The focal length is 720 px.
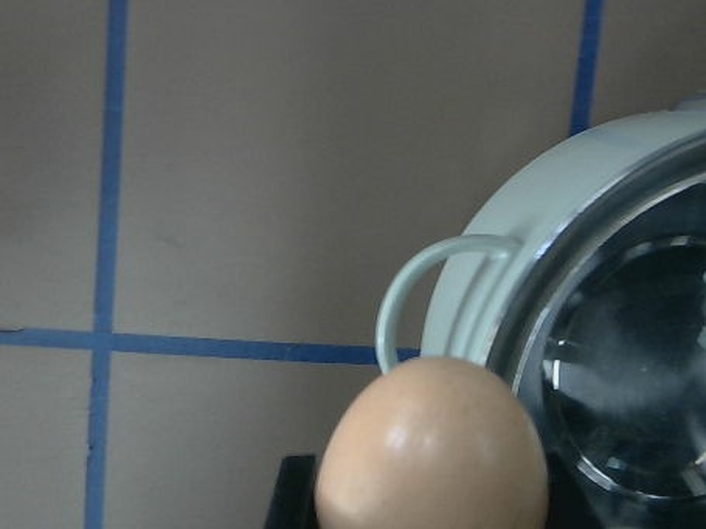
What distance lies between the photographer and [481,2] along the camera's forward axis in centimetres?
36.1

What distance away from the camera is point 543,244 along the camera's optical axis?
0.25 m

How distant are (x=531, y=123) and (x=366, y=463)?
0.918 feet

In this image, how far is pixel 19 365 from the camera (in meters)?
0.39

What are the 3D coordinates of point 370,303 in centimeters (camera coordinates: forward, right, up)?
(38.5, 0.9, -2.1)

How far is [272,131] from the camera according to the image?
1.217 feet

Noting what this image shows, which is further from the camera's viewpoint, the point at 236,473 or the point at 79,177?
the point at 236,473

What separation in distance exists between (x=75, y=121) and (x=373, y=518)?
1.017 feet

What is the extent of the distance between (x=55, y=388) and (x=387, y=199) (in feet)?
0.67

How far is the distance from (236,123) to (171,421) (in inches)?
6.47

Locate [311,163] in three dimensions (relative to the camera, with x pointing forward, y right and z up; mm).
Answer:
(373, -22, 53)

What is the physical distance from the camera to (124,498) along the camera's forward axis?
1.316ft

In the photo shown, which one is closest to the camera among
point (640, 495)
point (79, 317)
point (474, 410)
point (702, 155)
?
point (474, 410)

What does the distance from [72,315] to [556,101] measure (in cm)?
27.9

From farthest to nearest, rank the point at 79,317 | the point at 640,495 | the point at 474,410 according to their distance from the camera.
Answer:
the point at 79,317 > the point at 640,495 > the point at 474,410

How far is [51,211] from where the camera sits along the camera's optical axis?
14.86 inches

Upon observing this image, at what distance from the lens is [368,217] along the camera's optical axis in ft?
1.24

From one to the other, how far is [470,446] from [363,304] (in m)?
0.26

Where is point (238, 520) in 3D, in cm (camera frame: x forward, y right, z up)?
(40.3, -6.3, -14.1)

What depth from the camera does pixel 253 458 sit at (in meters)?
0.40

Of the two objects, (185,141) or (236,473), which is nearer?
(185,141)

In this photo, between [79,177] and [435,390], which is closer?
[435,390]

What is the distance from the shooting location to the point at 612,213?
0.25 m
